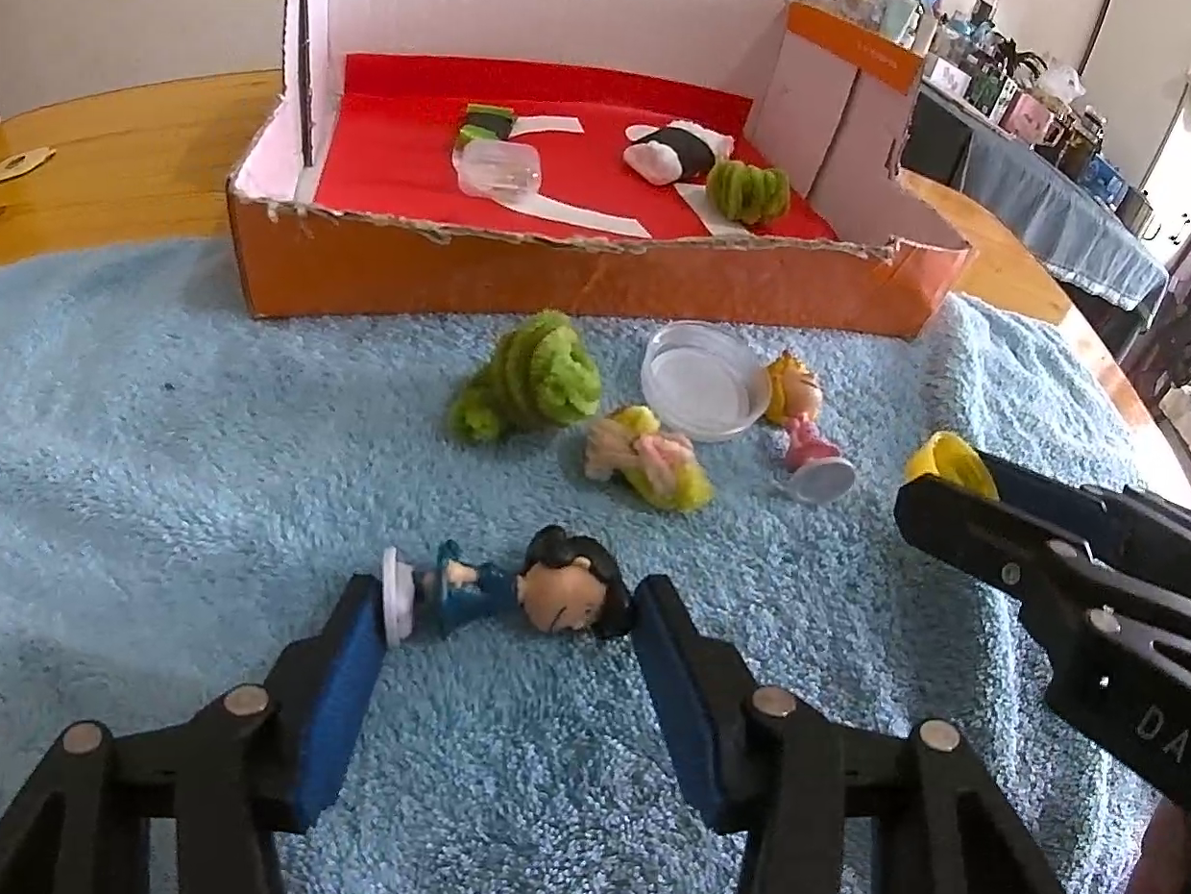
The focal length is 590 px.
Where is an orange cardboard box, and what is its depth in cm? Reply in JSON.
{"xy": [586, 278], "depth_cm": 17.0}
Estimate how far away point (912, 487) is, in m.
0.12
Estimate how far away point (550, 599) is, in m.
0.12
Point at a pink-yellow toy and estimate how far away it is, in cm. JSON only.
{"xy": [648, 456], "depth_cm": 14.2}
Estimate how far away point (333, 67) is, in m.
0.27
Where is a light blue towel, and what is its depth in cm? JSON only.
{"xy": [77, 446], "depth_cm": 13.5}
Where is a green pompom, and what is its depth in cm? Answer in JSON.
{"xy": [533, 384], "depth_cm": 13.7}
